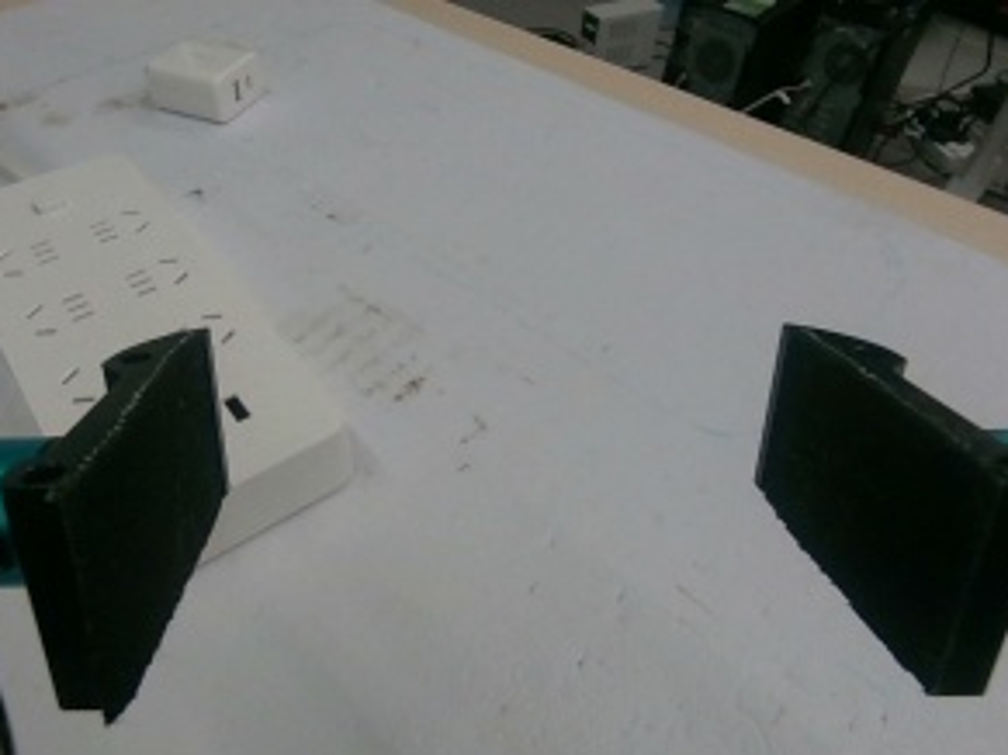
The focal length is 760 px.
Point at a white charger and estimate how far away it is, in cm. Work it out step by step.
Position in the image: (206, 77)
Edges: (150, 83), (264, 83)
Size in the image = 264 - 150 = 114 px
Real size ≈ 6.5 cm
Distance = focal length · real size / size in the image = 760 · 6.5 / 114 = 43.3 cm
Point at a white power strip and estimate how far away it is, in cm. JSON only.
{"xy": [95, 268], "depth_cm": 30.0}
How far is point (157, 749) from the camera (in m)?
0.206
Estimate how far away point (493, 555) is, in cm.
24.8
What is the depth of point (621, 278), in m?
0.345
